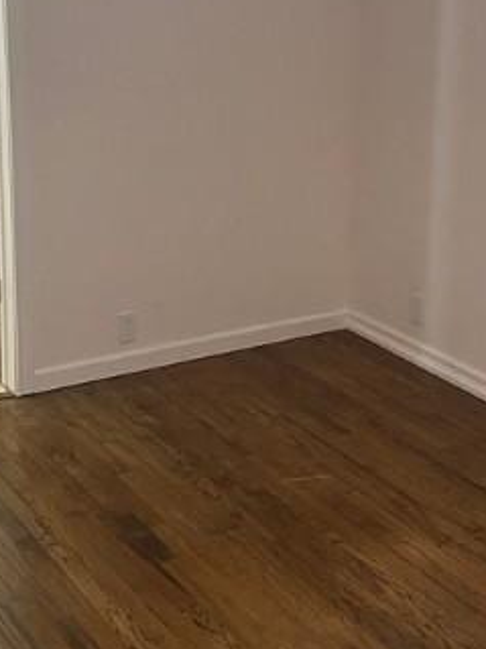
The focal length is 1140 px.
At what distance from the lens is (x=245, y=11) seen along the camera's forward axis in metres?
4.13

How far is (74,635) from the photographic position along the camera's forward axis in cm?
283

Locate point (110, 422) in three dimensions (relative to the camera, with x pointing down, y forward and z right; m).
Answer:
(0.32, 3.93, -0.45)

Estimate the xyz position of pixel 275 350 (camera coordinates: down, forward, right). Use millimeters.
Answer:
(98, 4565, 128)

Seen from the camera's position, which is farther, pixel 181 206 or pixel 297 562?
pixel 181 206

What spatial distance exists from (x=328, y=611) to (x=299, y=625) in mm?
94

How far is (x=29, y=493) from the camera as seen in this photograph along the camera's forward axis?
3.48 meters

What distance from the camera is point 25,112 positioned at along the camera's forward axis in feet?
12.5

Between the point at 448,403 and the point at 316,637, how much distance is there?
1.45m

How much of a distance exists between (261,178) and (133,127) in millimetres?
602

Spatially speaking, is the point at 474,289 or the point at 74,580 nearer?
the point at 74,580

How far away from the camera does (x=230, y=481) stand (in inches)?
140

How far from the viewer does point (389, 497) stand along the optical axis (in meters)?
3.48

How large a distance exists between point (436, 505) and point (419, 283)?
1.16 metres

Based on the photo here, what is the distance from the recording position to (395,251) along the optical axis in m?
4.47

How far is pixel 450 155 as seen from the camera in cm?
410

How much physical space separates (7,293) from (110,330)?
1.37 ft

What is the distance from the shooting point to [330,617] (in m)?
2.93

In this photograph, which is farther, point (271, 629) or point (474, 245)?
point (474, 245)

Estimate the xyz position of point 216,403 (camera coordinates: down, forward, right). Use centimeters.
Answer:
(27, 408, -9)

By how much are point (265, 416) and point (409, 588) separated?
1078 mm
